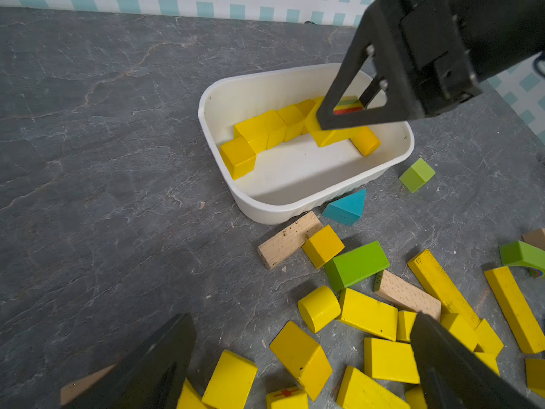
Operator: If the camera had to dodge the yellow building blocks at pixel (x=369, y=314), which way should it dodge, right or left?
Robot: left
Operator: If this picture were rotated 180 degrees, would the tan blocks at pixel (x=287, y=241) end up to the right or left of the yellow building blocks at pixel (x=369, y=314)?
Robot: right
